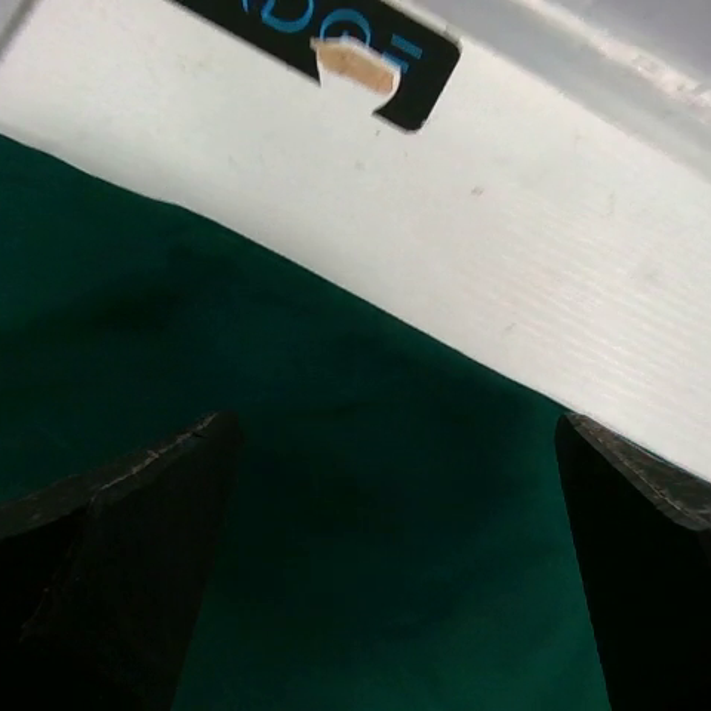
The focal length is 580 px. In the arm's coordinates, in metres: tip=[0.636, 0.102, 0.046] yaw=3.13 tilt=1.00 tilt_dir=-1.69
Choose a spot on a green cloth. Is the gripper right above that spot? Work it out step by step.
Green cloth: at (396, 571)
Going straight down, the gripper lands at: (388, 426)
Error right in the image ≈ 0.002 m
Error up in the image ≈ -0.041 m
Image right, in the arm's axes = (cos(yaw), sin(yaw)) = (cos(3.13), sin(3.13)) = (-1.000, 0.012)
Image up, in the arm's axes = (-sin(yaw), cos(yaw)) = (-0.012, -1.000)
Move = error right * image right + error up * image up = 0.002 * (-1.000, 0.012) + (-0.041) * (-0.012, -1.000) = (-0.002, 0.041) m
New position = tip + move = (0.636, 0.102) + (-0.002, 0.041) = (0.634, 0.143) m
Distance to move = sqrt((-0.002)^2 + 0.041^2) = 0.041 m
Lined up (within 0.02 m)? 0.041 >= 0.02, so no
